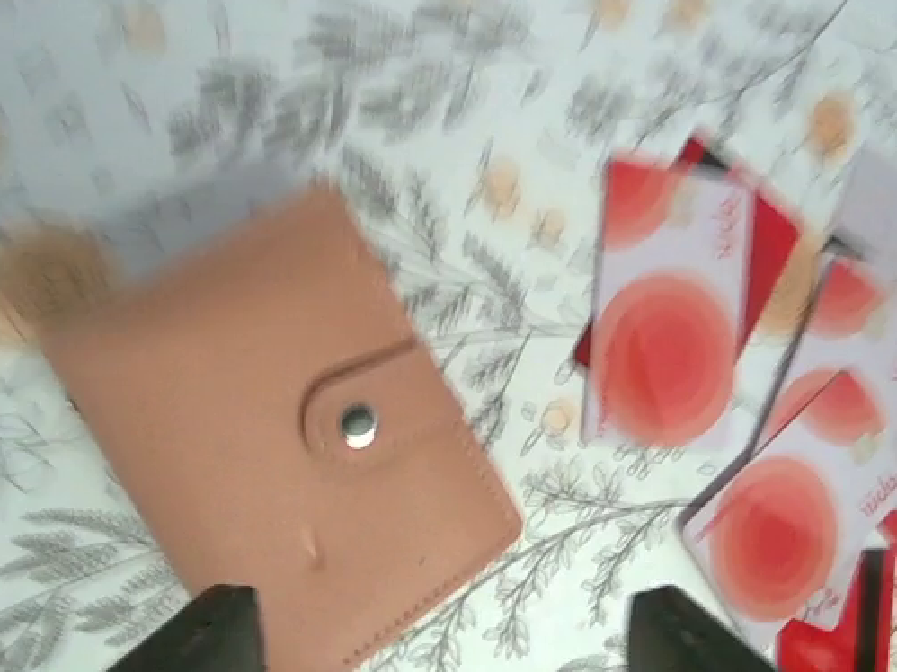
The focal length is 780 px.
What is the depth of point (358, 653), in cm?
19.0
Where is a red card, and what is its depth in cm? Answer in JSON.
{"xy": [775, 232], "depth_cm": 25.6}
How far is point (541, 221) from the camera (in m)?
0.225
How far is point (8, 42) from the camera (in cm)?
17.6
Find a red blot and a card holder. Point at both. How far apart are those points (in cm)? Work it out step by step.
Red blot: at (666, 338), depth ≈ 24.1 cm
Card holder: at (263, 397), depth ≈ 18.2 cm
Offset across the image ≈ 11.3 cm
Depth offset = 24.1 - 18.2 = 5.9 cm
Total distance = √(offset across the image² + depth offset²) = √(11.3² + 5.9²) = 12.7 cm
